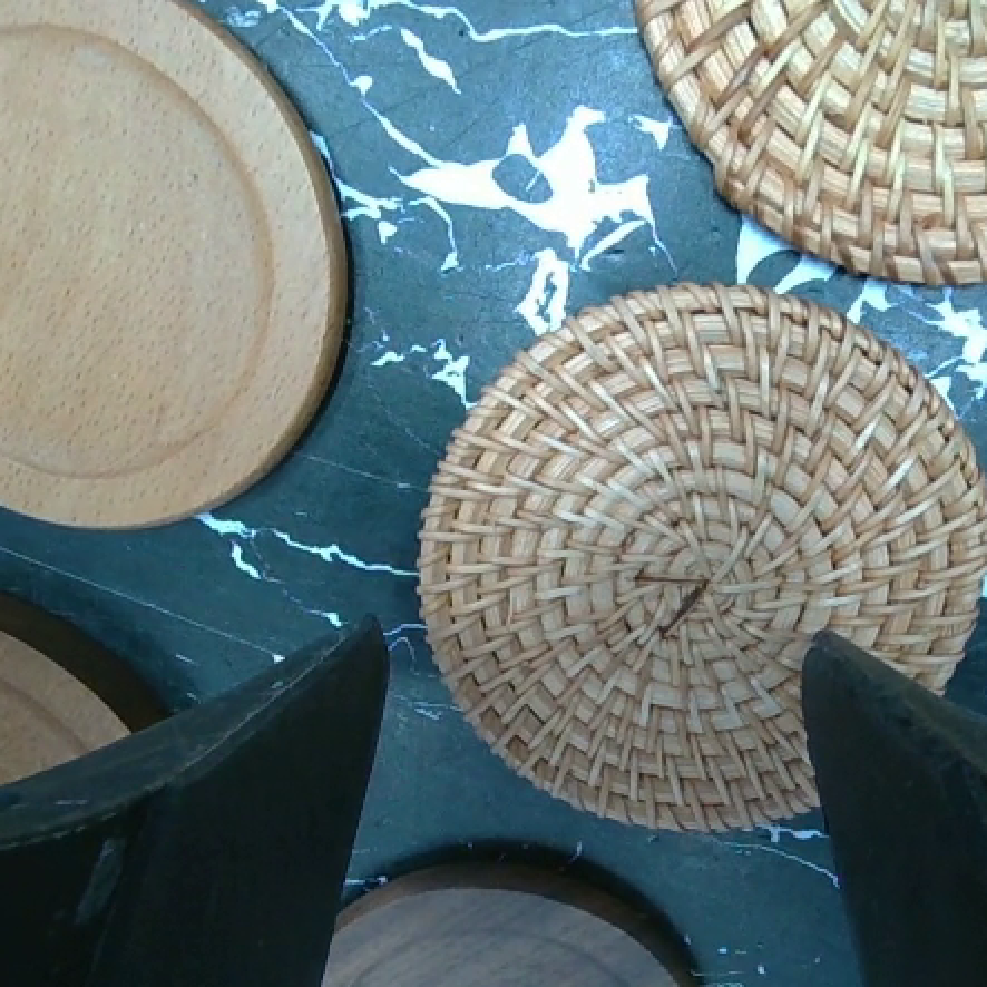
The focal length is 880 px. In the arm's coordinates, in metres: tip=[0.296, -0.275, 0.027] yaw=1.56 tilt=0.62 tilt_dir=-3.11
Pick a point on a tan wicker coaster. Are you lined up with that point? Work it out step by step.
Tan wicker coaster: at (707, 477)
Where the gripper would land if it went straight down: (589, 640)
Gap right in the picture: about 0.020 m
Gap up in the picture: about 0.029 m
Picture right, in the arm's axes = (cos(yaw), sin(yaw)) = (cos(1.56), sin(1.56)) = (0.011, 1.000)
Picture up, in the arm's axes = (-sin(yaw), cos(yaw)) = (-1.000, 0.011)
Move = gap right * picture right + gap up * picture up = 0.020 * (0.011, 1.000) + 0.029 * (-1.000, 0.011) = (-0.029, 0.020) m
Target = tip + move = (0.296, -0.275) + (-0.029, 0.020) = (0.267, -0.255) m
Length of the move = sqrt((-0.029)^2 + 0.020^2) = 0.035 m
Lined up (within 0.02 m)? 0.035 >= 0.02, so no
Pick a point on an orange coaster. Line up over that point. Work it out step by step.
Orange coaster: at (128, 290)
Where the gripper would land if it went straight down: (589, 640)
Gap right in the picture: about -0.076 m
Gap up in the picture: about 0.059 m
Picture right, in the arm's axes = (cos(yaw), sin(yaw)) = (cos(1.56), sin(1.56)) = (0.011, 1.000)
Picture up, in the arm's axes = (-sin(yaw), cos(yaw)) = (-1.000, 0.011)
Move = gap right * picture right + gap up * picture up = -0.076 * (0.011, 1.000) + 0.059 * (-1.000, 0.011) = (-0.060, -0.075) m
Target = tip + move = (0.296, -0.275) + (-0.060, -0.075) = (0.236, -0.350) m
Length of the move = sqrt((-0.060)^2 + (-0.075)^2) = 0.096 m
Lined up already (within 0.02 m)? 0.096 >= 0.02, so no
